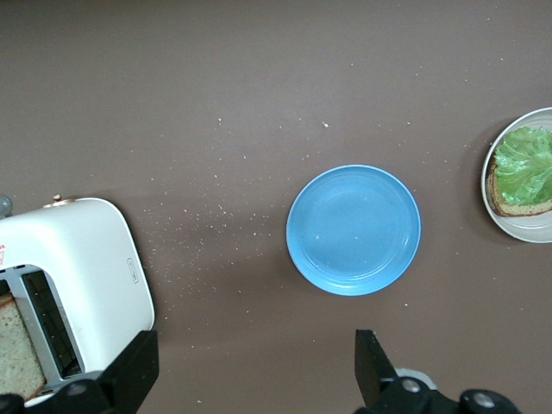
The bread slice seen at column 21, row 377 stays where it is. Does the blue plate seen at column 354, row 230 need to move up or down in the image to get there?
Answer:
down
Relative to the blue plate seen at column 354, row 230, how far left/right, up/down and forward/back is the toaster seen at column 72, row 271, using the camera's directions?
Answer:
33.8 cm to the left, 3.5 cm down and 15.1 cm back
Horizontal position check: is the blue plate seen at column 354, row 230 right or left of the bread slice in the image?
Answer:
right
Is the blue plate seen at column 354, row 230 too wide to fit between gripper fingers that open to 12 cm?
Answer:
yes
